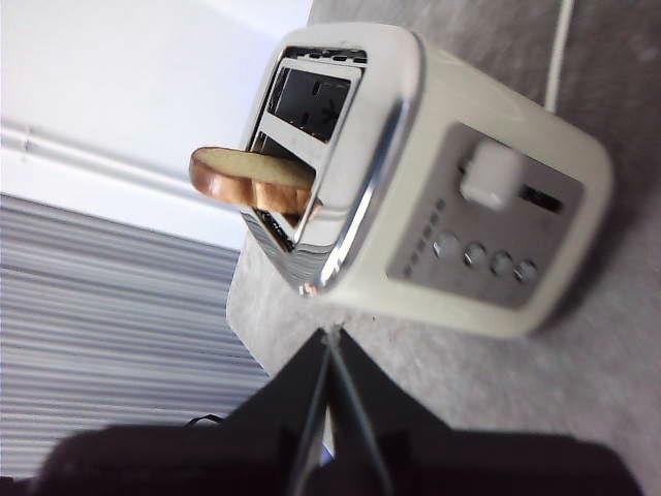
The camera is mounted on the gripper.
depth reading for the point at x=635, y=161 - 30.0 cm
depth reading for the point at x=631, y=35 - 32.4 cm
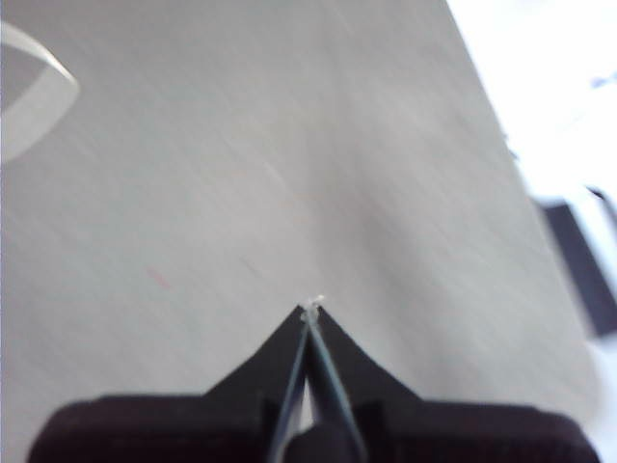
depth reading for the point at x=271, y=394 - 7.9 cm
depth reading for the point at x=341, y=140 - 55.8 cm
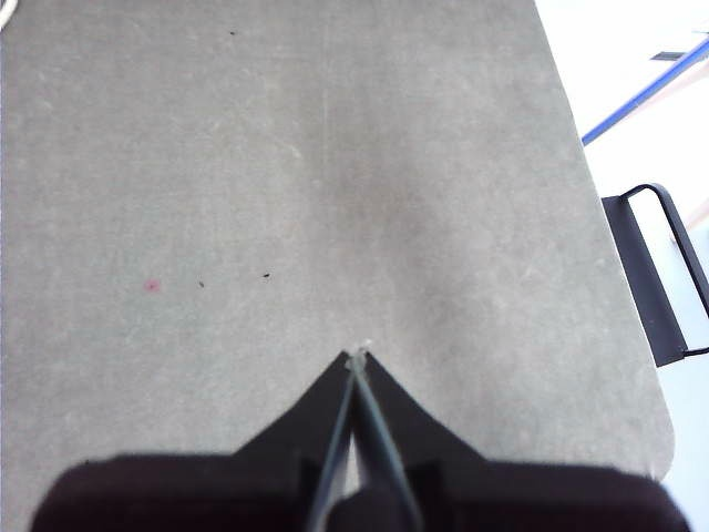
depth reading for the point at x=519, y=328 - 48.9 cm
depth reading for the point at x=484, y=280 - 49.3 cm
